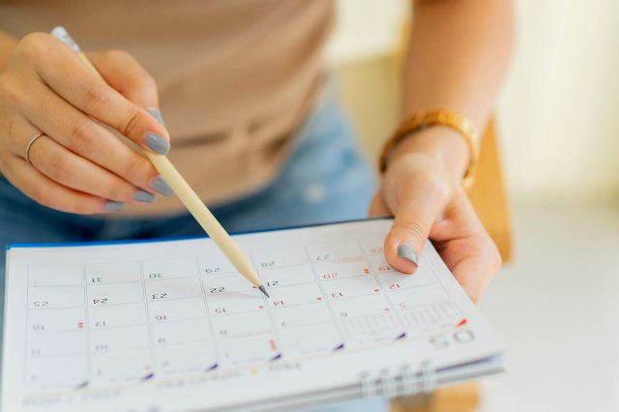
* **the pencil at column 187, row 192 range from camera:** 52 centimeters.
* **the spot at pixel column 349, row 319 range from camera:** 50 centimeters.
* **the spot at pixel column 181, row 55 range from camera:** 70 centimeters.
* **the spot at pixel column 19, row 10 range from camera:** 67 centimeters.
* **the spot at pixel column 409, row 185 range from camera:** 58 centimeters.
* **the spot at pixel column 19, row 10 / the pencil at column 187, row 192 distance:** 23 centimeters.
